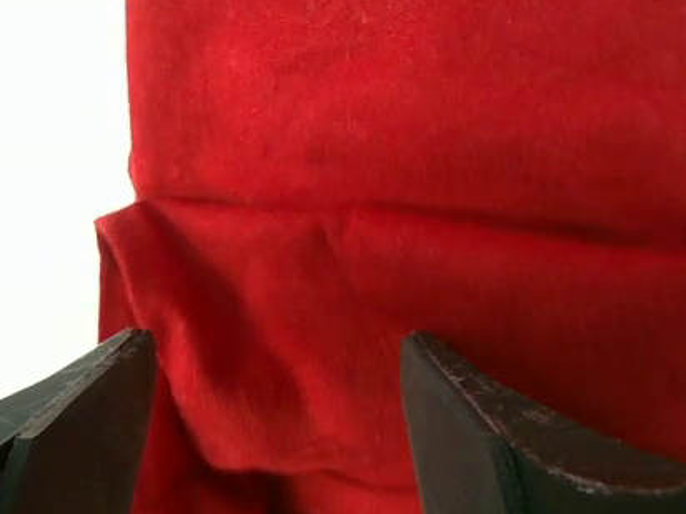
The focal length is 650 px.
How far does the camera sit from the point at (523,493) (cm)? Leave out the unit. 7.0
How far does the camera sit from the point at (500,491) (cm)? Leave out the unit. 7.7
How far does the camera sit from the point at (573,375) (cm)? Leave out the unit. 13.1
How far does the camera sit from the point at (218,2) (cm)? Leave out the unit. 16.6
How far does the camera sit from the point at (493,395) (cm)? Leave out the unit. 10.2
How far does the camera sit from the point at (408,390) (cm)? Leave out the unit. 13.9
